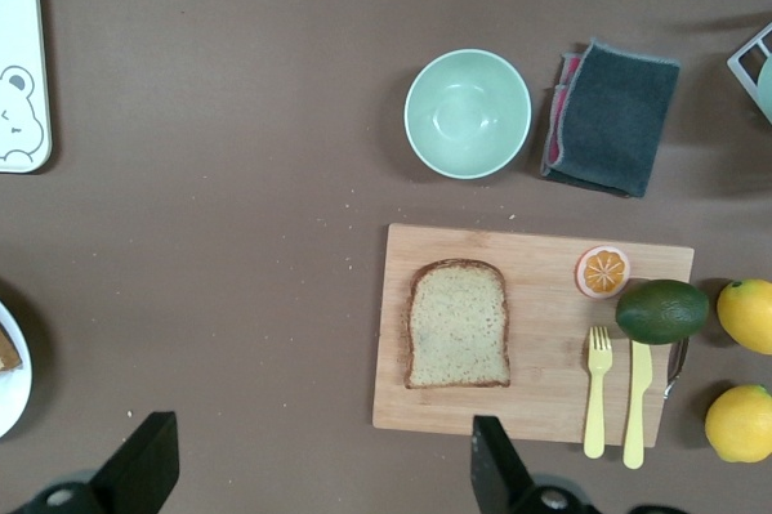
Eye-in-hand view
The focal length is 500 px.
Measured horizontally, which side edge of the photo is a longer distance from the cutting board located at (553,314): left or right?
Left.
Which half, bottom or top, does the cutting board located at (553,314) occupy after the frame is given a three-quarter turn anticlockwise?
Bottom.
